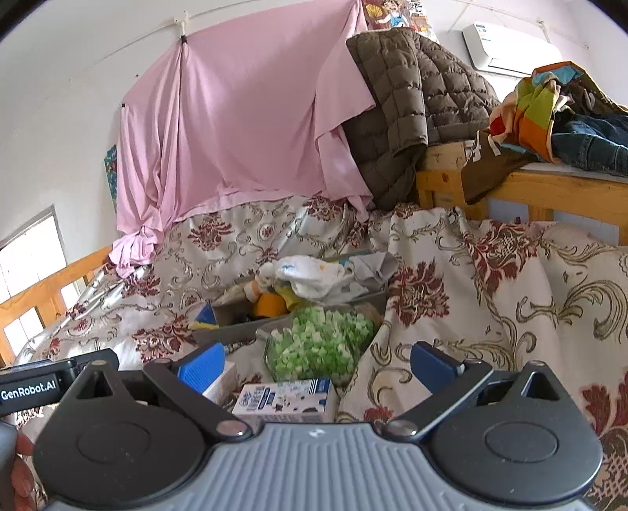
Q: what is the distance from camera to the brown quilted jacket at pixel x=408, y=106 minus the distance to the grey tray at pixel x=219, y=334
(A) 0.135 metres
(B) 0.190 metres
A: (B) 0.190 metres
Q: Which is farther out, the pink sheet at pixel x=239, y=130 or the orange roll at pixel x=268, y=304?
(A) the pink sheet
(B) the orange roll
A: (A) the pink sheet
Q: Judging by depth only, is the point at x=269, y=272 nearer to the viewer than the point at x=128, y=303?
(A) Yes
(B) No
A: (A) Yes
Q: How far from the camera would you say the point at x=533, y=172 is?
(A) 0.346 metres
(B) 0.720 metres
A: (A) 0.346 metres
Q: Estimate the camera's range to the point at x=201, y=328.
(A) 0.299 metres
(B) 0.470 metres
(C) 0.739 metres
A: (B) 0.470 metres
Q: So how far away from us is the point at x=143, y=147 in this picture?
(A) 0.312 metres
(B) 0.170 metres
(C) 1.054 metres
(D) 0.573 metres
A: (C) 1.054 metres
